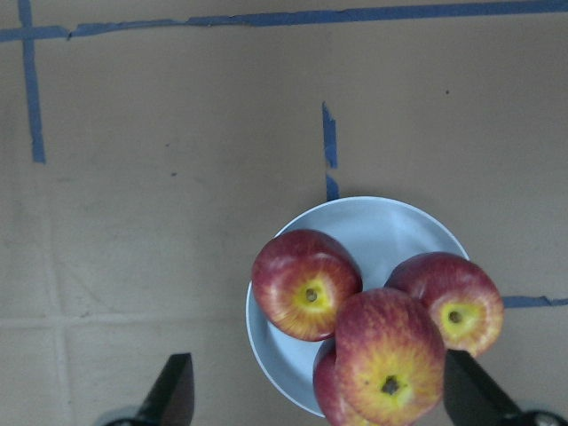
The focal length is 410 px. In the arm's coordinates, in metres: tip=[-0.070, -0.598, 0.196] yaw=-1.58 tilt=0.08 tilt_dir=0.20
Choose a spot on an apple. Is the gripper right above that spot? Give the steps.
Apple: pixel (304, 272)
Going straight down, the gripper lands at: (307, 295)
Gap right in the image ~ -0.001 m
Gap up in the image ~ 0.015 m
Image right, in the arm's axes = (cos(yaw), sin(yaw)) = (cos(-1.58), sin(-1.58)) = (-0.009, -1.000)
Image up, in the arm's axes = (-sin(yaw), cos(yaw)) = (1.000, -0.009)
Move = gap right * image right + gap up * image up = -0.001 * (-0.009, -1.000) + 0.015 * (1.000, -0.009) = (0.015, 0.001) m
New position = tip + move = (-0.070, -0.598) + (0.015, 0.001) = (-0.055, -0.597) m
Distance to move = sqrt(0.015**2 + 0.001**2) = 0.015 m
Lined up (within 0.02 m)? 0.015 < 0.02, so yes
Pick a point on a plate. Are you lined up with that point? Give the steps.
Plate: pixel (383, 231)
Going straight down, the gripper lands at: (307, 295)
Gap right in the image ~ 0.064 m
Gap up in the image ~ 0.036 m
Image right, in the arm's axes = (cos(yaw), sin(yaw)) = (cos(-1.58), sin(-1.58)) = (-0.009, -1.000)
Image up, in the arm's axes = (-sin(yaw), cos(yaw)) = (1.000, -0.009)
Move = gap right * image right + gap up * image up = 0.064 * (-0.009, -1.000) + 0.036 * (1.000, -0.009) = (0.035, -0.064) m
New position = tip + move = (-0.070, -0.598) + (0.035, -0.064) = (-0.035, -0.662) m
Distance to move = sqrt(0.035**2 + (-0.064)**2) = 0.073 m
Lined up (within 0.02 m)? 0.073 >= 0.02, so no
